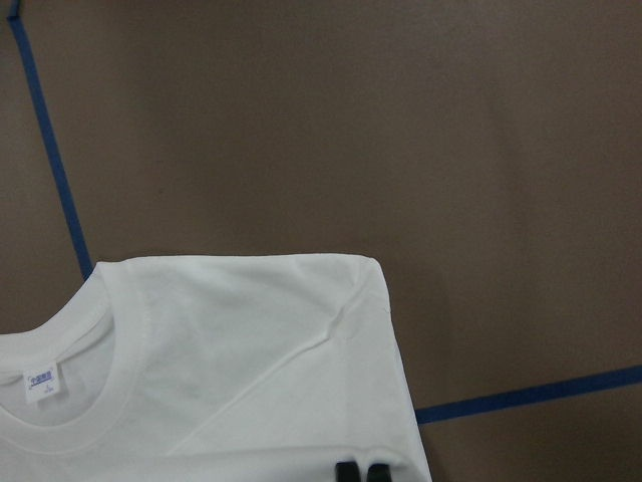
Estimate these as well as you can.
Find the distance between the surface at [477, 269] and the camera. Around 11.0 inches.
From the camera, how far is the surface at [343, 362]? Around 11.6 inches.
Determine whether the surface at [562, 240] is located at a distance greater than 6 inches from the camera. Yes.
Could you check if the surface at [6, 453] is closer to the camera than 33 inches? Yes.
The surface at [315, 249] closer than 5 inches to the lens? No.
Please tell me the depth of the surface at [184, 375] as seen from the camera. Around 12.7 inches.
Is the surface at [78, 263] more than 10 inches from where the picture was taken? Yes.
